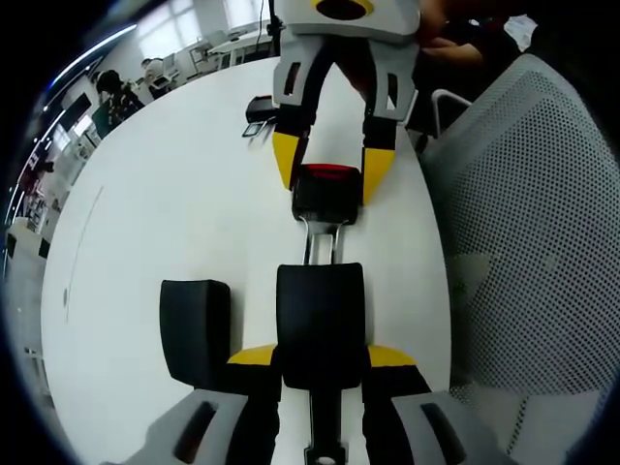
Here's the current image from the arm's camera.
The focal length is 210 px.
Seen from the camera, the spot at pixel (x=378, y=97) lies at a depth of 10.6 cm.
The distance between the lens and the spot at pixel (x=330, y=175) is 14.7 cm.
The spot at pixel (x=488, y=298) lies at roughly 11.3 cm from the camera.
Seen from the camera, the spot at pixel (x=446, y=161) lies at a depth of 15.7 cm.
Along the camera's viewing axis, the spot at pixel (x=456, y=171) is 14.6 cm out.
The camera sees the spot at pixel (x=354, y=217) at a depth of 14.6 cm.
The distance from the camera to the spot at pixel (x=233, y=239) comes out to 15.7 cm.
